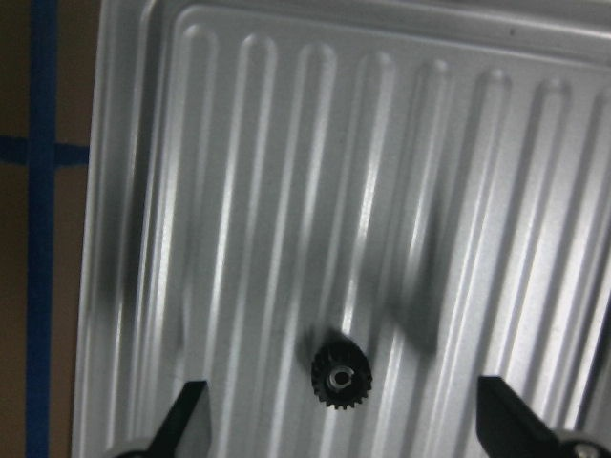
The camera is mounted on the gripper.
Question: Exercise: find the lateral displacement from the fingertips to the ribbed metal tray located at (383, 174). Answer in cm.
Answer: Right 1.5 centimeters.

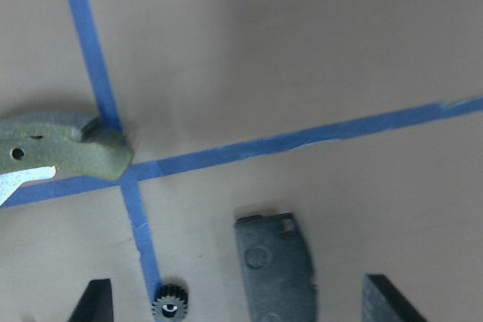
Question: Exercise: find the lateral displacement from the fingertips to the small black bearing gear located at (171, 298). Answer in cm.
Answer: Left 3.1 centimeters.

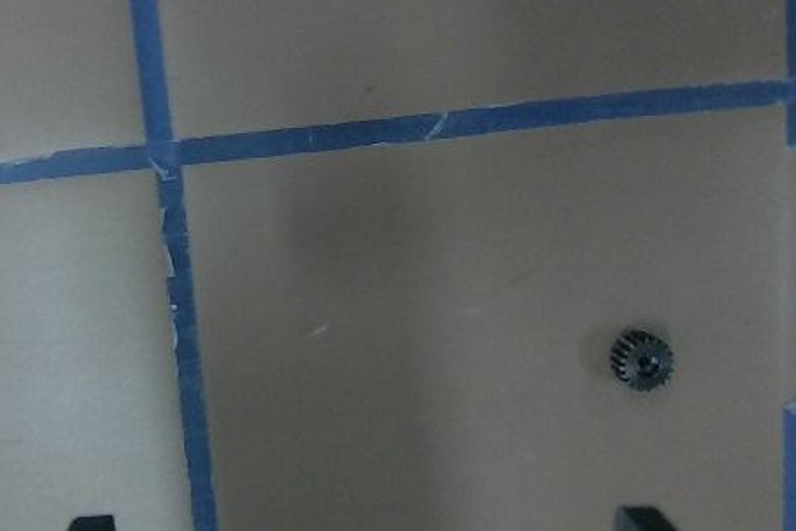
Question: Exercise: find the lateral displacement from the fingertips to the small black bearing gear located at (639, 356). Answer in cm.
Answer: Right 12.0 centimeters.

